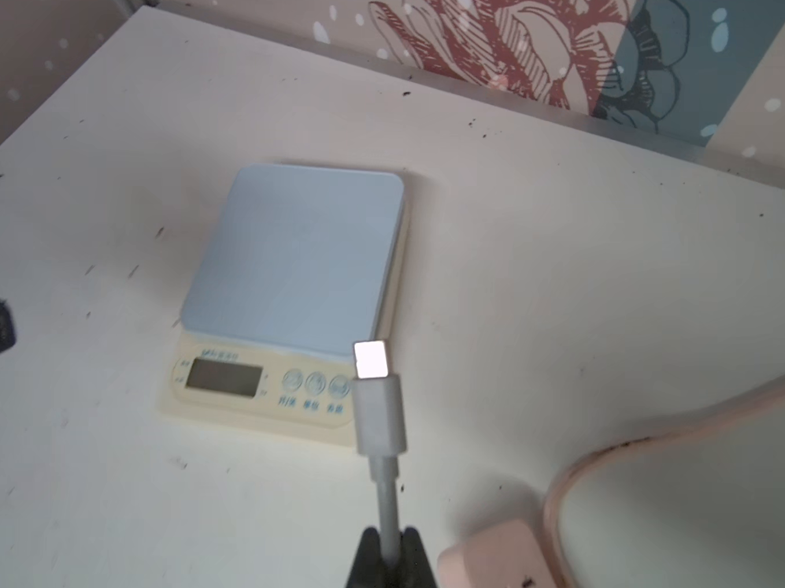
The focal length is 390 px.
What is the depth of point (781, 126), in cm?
27.5
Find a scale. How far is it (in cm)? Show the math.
Position in the image: (297, 277)
Opposite edges: (260, 431), (319, 167)
Size in pixels = sqrt((319 - 260)**2 + (431 - 167)**2) = 271 px
True size ~ 16.8 cm
Distance from the camera = focal length * true size / size in pixels = 390 * 16.8 / 271 = 24.2 cm
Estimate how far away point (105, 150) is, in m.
0.362
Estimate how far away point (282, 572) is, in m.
0.214
